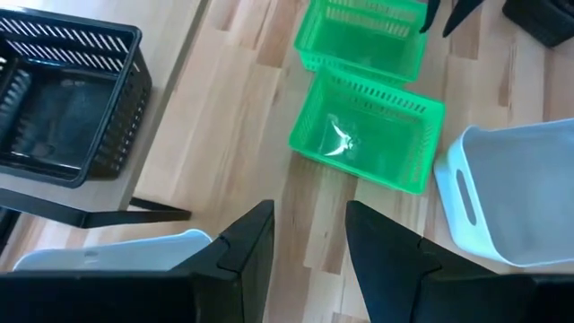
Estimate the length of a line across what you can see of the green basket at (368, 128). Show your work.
True size ≈ 15.3 cm
Edges: (303, 108), (434, 150)
Apparent size = sqrt((434 - 303)^2 + (150 - 108)^2) = 138 px
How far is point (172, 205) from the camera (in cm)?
36.8
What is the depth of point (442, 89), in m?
0.396
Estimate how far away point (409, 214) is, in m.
0.356
